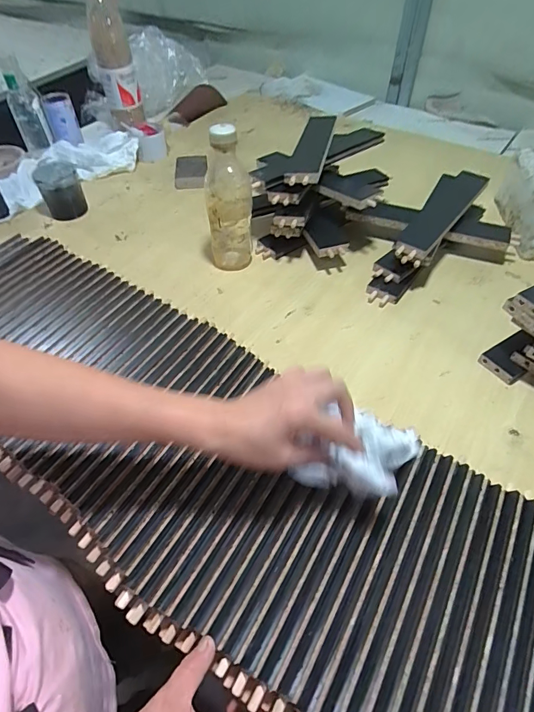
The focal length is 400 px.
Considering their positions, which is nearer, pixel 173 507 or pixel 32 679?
pixel 32 679

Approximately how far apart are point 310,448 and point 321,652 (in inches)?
6.81

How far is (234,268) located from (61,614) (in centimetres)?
59.1

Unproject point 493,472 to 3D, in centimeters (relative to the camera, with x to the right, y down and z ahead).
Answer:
(27.1, 14.3, 46.9)

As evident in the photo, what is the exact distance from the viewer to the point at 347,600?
1.104 feet

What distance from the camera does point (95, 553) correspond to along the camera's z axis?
1.220 feet

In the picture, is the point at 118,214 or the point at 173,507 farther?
the point at 118,214

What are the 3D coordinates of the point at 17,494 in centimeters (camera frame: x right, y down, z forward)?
(-87.9, 49.6, 135.0)

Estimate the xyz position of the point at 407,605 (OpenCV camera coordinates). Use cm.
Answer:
(12.7, 22.5, 33.3)

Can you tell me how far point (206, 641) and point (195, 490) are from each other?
0.143m

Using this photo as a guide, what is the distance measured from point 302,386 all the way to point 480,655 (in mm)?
272

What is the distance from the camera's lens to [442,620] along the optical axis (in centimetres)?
32.6

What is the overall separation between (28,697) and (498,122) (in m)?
1.541

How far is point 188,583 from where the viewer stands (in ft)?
1.140

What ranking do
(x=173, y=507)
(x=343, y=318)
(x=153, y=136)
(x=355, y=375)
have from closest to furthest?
(x=173, y=507) → (x=355, y=375) → (x=343, y=318) → (x=153, y=136)

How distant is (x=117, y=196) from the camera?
945 millimetres

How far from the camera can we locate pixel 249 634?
12.51 inches

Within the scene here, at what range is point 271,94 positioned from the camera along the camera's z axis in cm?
133.9

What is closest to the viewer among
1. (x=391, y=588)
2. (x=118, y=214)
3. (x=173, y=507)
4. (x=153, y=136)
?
(x=391, y=588)

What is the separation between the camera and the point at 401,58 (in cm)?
126.3

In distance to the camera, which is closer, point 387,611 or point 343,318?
point 387,611

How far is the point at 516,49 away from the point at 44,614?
6.339 ft

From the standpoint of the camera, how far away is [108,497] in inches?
15.87
